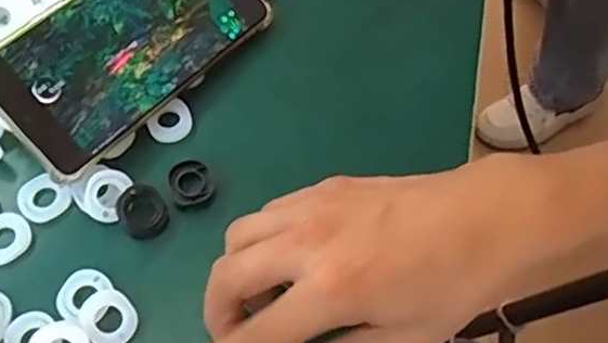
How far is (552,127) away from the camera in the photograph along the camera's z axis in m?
1.17

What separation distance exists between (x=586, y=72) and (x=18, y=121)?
0.98 meters

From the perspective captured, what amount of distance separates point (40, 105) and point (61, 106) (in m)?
0.01

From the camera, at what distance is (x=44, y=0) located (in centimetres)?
35.6

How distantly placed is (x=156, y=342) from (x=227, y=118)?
0.428ft

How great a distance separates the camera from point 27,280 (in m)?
0.32

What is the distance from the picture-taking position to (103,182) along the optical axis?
1.090 ft

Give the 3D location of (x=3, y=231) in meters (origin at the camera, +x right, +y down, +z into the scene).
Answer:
(-0.155, 0.031, 0.325)

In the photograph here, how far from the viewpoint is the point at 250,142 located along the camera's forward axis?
0.37m

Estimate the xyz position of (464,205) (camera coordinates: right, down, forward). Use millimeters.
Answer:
(63, 13, 266)

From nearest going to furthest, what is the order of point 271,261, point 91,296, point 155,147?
1. point 271,261
2. point 91,296
3. point 155,147

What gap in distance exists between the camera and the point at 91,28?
13.38 inches

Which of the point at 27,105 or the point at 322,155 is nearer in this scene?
the point at 27,105

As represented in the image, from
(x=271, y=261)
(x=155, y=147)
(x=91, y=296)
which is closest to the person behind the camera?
(x=271, y=261)

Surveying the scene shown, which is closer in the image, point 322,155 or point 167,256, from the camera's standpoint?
point 167,256

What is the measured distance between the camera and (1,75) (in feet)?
1.03

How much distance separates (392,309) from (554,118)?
99.5 centimetres

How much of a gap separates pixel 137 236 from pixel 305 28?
0.17 m

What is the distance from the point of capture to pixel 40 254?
325mm

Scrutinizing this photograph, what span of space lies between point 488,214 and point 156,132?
18.5 centimetres

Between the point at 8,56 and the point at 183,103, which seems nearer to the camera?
the point at 8,56

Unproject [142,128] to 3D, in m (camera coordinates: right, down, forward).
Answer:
(-0.091, -0.024, 0.358)

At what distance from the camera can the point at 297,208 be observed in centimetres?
29.2
